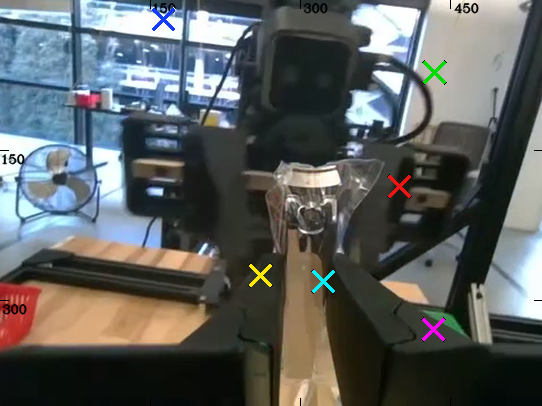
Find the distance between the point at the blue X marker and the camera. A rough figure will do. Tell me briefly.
About 410 centimeters from the camera.
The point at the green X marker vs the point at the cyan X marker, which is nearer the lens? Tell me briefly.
Pretty sure it's the point at the cyan X marker.
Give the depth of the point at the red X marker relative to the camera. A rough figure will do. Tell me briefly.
Roughly 19 centimeters.
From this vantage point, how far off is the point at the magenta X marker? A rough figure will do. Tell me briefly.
Depth: 6 centimeters.
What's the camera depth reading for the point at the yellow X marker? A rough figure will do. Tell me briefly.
9 centimeters from the camera.
